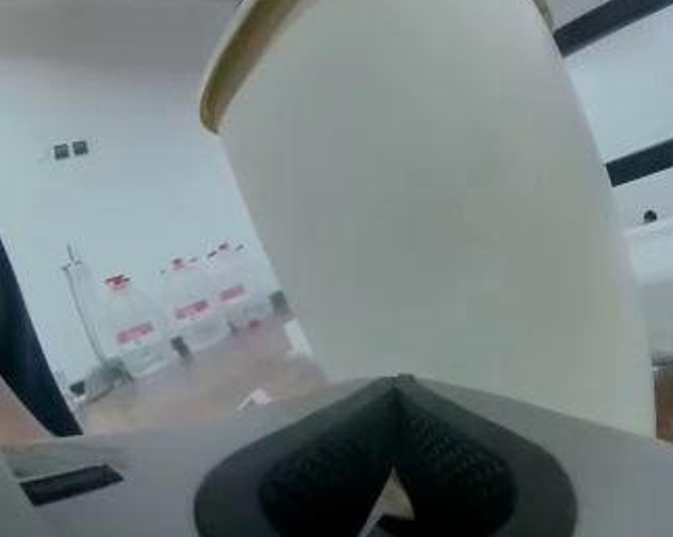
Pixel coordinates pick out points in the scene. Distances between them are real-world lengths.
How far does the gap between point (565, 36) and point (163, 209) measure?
2299mm

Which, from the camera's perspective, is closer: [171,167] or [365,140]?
[365,140]

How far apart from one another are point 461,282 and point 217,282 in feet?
6.761

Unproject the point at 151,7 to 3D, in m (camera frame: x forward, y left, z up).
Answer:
(1.998, 1.703, 2.095)

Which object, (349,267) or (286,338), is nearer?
(349,267)

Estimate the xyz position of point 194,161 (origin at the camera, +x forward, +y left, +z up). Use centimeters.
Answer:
(217.1, 105.3, 74.4)

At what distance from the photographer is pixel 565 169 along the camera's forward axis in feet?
0.358

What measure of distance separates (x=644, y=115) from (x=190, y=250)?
6.185 meters

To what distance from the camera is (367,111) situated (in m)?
0.114

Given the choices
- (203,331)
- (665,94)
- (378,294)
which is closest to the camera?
(378,294)

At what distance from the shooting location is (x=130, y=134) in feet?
6.381

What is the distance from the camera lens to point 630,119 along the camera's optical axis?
3.227 meters

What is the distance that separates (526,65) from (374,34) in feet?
0.228

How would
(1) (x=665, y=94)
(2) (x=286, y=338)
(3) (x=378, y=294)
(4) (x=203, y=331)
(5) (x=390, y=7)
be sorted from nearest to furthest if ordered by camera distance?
(5) (x=390, y=7) → (3) (x=378, y=294) → (2) (x=286, y=338) → (4) (x=203, y=331) → (1) (x=665, y=94)

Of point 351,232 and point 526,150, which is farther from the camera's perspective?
point 351,232

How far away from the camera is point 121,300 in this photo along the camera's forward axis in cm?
171.6

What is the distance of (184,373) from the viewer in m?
1.371

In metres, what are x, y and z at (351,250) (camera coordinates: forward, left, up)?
(0.144, -0.006, 0.008)

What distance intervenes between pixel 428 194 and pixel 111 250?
2260mm

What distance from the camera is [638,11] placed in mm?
189

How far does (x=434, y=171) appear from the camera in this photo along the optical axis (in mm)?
111

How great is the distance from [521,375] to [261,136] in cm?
17.7

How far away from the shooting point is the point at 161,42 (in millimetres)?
2063
